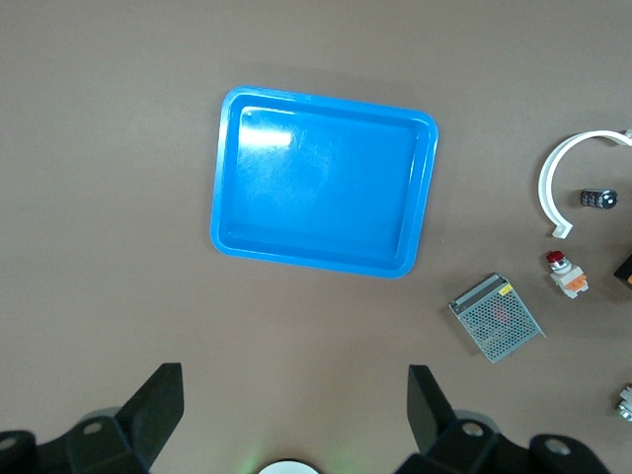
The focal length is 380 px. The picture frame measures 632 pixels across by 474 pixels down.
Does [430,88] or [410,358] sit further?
[410,358]

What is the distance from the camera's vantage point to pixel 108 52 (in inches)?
23.38

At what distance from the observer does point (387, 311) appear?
2.190 feet

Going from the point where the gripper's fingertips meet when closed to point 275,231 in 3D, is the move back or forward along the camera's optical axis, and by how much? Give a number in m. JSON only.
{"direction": "forward", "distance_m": 0.479}

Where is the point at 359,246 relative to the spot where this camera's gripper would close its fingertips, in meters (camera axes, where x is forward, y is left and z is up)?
(0.482, -0.079, 0.054)

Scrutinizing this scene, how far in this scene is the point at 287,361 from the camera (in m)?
0.686

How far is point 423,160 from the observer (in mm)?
596

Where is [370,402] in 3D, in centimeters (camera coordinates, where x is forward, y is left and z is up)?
(69.9, -9.5, -29.5)

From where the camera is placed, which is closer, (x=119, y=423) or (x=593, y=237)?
(x=119, y=423)

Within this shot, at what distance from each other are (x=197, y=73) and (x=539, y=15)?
0.535 metres

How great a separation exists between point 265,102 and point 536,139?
0.439 metres

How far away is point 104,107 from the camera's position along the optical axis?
0.608m

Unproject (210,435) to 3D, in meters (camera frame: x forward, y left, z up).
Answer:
(0.713, 0.203, -0.365)

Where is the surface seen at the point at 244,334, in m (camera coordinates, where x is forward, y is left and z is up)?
(0.677, 0.132, -0.164)

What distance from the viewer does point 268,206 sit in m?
0.636

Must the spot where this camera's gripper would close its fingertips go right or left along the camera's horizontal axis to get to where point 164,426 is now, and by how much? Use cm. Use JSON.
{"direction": "left", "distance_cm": 4.5}

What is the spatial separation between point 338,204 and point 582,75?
0.433 metres

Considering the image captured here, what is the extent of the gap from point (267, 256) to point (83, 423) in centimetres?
52.2

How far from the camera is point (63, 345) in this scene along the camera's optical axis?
0.682 metres

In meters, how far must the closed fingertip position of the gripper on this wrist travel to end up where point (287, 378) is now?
0.561

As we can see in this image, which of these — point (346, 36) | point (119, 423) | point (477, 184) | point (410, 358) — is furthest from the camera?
point (410, 358)

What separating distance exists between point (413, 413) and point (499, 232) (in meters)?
0.573

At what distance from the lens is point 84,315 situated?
0.672 m

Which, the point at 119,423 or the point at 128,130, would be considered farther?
the point at 128,130

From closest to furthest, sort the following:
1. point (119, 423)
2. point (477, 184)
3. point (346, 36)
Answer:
point (119, 423) < point (346, 36) < point (477, 184)

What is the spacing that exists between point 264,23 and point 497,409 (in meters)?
0.775

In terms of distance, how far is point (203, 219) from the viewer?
64.0 cm
